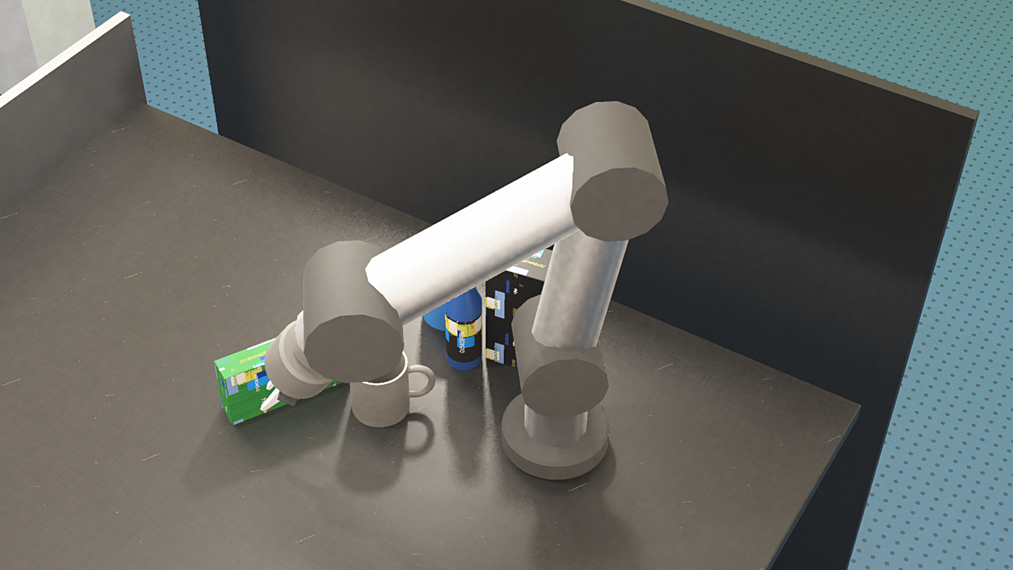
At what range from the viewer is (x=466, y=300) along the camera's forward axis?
203.5 cm

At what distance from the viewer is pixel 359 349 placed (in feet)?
5.42

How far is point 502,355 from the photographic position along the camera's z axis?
2.12m

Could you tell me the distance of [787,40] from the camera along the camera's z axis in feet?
13.16

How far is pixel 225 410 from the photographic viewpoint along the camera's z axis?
80.79 inches

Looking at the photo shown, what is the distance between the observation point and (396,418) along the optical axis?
2.04 metres

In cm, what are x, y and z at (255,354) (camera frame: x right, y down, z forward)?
(-33.6, 9.3, 201.0)

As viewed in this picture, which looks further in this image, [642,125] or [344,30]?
[344,30]

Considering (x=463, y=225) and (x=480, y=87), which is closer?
(x=463, y=225)

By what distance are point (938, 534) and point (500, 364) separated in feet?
3.79

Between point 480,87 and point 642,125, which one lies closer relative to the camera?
point 642,125

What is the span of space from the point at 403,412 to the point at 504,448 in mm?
151

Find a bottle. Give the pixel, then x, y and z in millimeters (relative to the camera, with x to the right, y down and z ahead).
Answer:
(464, 330), at (-58, 62, 2065)

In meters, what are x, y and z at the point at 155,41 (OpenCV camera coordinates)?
(-0.929, -0.645, 3.975)

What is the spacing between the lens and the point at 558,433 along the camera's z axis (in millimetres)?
1958

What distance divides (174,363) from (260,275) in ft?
0.68

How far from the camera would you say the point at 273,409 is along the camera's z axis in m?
2.06

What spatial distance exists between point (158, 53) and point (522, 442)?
231.3 cm
